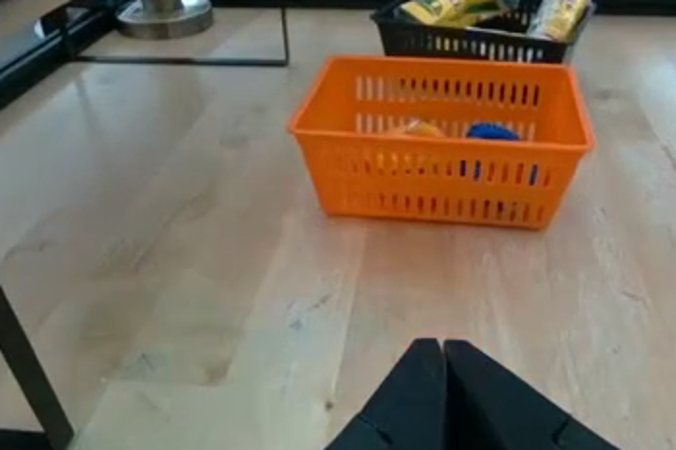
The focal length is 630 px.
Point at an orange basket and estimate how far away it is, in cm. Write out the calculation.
Location: (458, 180)
Endpoints: (294, 134), (589, 148)
Apparent size = √((589 − 294)² + (148 − 134)²) = 295 px
Physical size ≈ 14.9 cm
Distance from the camera = focal length × physical size / apparent size = 630 × 14.9 / 295 = 31.8 cm
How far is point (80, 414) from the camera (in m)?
0.254
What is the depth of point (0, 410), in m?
0.256
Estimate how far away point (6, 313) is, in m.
0.200
